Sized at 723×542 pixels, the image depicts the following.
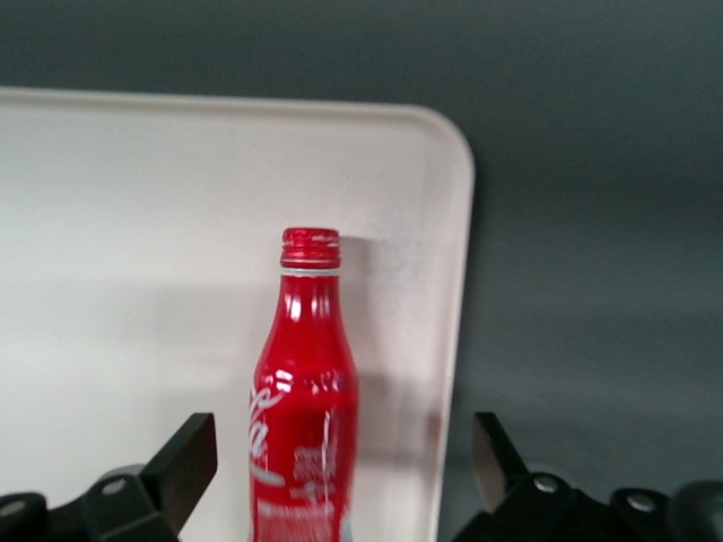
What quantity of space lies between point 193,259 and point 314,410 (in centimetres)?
12.0

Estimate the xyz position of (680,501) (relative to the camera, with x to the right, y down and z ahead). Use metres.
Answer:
(0.155, 0.114, 0.214)

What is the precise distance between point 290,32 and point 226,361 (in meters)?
0.189

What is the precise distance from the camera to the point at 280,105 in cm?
24.1

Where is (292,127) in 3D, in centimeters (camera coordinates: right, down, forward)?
(-4.1, -8.0, 24.0)

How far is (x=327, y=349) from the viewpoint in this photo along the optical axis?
0.650ft

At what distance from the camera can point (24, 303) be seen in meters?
0.265

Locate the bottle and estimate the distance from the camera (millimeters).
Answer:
(305, 385), 188 millimeters

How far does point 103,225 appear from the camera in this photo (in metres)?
0.257

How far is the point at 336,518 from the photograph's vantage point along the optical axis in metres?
0.199

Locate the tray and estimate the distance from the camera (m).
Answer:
(136,226), 0.254 m

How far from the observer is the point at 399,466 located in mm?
237

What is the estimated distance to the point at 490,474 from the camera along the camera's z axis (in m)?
0.115

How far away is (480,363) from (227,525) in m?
0.174

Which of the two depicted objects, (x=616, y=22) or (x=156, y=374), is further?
(x=156, y=374)

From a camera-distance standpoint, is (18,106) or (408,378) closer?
(408,378)

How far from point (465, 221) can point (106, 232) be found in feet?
0.683

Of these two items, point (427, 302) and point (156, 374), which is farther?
point (156, 374)

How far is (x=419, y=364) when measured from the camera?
0.235 meters
